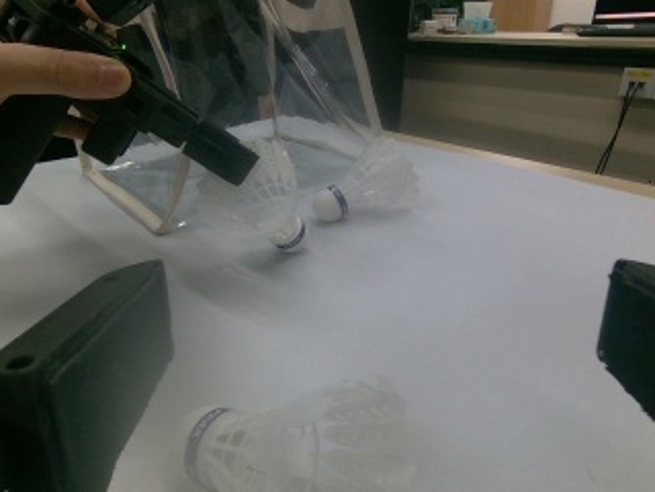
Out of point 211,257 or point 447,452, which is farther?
point 211,257

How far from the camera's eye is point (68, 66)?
204 millimetres

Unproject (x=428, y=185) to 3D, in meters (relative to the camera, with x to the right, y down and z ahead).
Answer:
(0.097, -0.057, 0.420)

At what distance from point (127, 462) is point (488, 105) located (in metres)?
1.633

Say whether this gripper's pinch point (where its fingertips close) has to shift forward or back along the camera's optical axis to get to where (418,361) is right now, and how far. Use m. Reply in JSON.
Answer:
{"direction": "forward", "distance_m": 0.097}

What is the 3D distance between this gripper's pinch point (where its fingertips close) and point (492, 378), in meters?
0.117

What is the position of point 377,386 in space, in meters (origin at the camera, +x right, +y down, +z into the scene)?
(0.022, 0.062, 0.196)

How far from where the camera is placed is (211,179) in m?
0.278

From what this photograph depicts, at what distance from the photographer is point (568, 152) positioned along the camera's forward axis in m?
1.406

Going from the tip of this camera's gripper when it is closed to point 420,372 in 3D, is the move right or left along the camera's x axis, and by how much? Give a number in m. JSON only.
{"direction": "right", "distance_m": 0.030}

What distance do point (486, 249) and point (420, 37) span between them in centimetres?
158.6

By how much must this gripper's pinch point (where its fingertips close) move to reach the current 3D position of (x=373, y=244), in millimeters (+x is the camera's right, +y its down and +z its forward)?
(20, -7, 206)

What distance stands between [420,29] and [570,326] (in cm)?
172.4

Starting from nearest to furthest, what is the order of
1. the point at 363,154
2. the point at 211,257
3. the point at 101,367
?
the point at 101,367
the point at 211,257
the point at 363,154

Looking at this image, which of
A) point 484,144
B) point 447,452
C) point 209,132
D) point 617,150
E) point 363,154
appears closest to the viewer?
point 447,452

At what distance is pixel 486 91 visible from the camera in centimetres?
153.9

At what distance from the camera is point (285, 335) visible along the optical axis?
232mm

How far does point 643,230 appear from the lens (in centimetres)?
32.1

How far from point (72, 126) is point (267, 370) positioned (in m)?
0.185

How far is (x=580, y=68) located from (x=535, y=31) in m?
0.332

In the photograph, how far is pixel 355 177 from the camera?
1.135ft

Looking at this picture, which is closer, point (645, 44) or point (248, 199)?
point (248, 199)

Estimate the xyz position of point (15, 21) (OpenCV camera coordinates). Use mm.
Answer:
(-142, -103, 207)

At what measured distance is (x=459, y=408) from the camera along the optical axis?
0.183m

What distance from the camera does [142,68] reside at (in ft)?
0.862

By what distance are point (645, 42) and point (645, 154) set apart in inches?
12.13

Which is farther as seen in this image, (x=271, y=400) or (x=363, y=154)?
(x=363, y=154)
